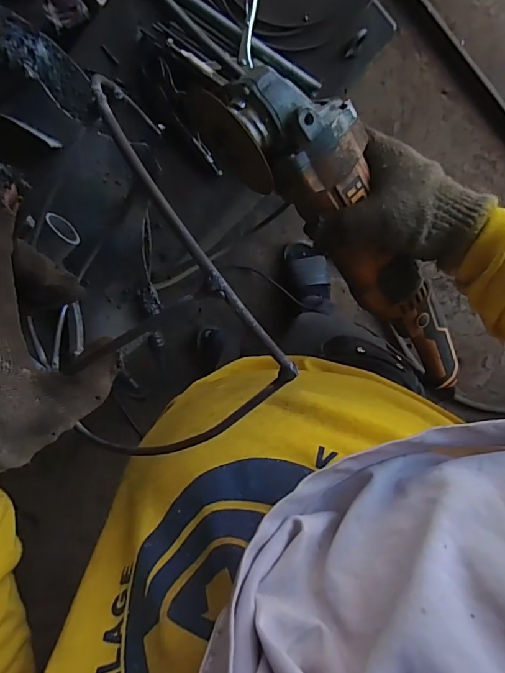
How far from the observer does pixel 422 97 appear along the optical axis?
1092 millimetres

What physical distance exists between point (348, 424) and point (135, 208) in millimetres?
252

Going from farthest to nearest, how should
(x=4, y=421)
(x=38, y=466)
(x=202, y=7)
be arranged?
(x=38, y=466) > (x=202, y=7) > (x=4, y=421)

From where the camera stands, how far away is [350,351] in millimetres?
464

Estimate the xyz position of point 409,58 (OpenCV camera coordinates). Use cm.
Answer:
(37.0, -65.2, 106.5)

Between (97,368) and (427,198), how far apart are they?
260 mm

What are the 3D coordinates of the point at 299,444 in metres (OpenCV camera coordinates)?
(0.029, 0.067, 0.270)

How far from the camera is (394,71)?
1083 mm

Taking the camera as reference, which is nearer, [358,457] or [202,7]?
[358,457]

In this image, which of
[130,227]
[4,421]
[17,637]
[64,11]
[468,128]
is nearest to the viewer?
[4,421]

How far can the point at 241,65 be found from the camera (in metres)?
0.60

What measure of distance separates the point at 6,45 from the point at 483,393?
4.210 ft

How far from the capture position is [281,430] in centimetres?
28.1

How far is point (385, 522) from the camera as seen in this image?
20.9 centimetres

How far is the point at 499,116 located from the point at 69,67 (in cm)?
103.5

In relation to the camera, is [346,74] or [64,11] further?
[64,11]

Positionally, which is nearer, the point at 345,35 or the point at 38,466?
the point at 345,35

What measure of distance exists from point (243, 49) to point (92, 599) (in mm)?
648

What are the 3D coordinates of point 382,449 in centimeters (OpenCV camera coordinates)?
(6.5, 5.7, 21.9)

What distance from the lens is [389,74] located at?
1.09 meters

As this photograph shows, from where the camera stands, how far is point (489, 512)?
0.639ft

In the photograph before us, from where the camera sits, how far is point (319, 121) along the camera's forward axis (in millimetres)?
311

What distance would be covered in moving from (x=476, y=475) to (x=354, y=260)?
8.23 inches
